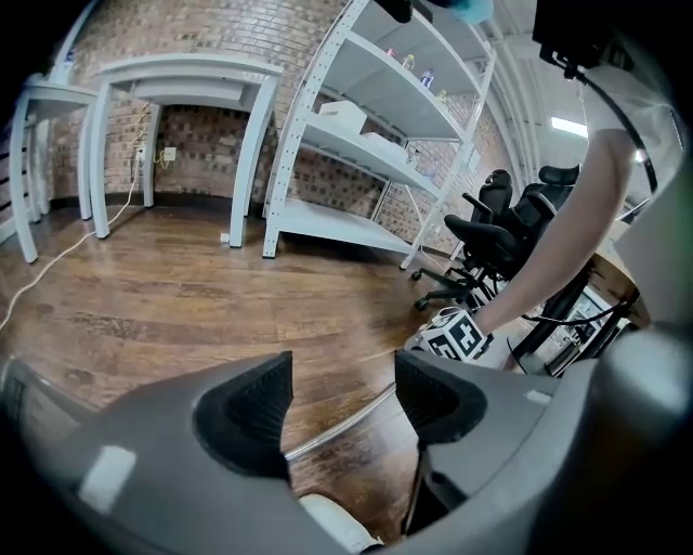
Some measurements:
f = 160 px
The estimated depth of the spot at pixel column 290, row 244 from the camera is 34.9in.
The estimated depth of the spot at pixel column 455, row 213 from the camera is 82.8in.
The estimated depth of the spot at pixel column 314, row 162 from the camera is 41.5in.
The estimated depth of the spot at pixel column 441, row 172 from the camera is 61.9in.
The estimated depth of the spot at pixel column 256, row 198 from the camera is 41.0in.
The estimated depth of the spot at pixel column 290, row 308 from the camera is 19.8in.
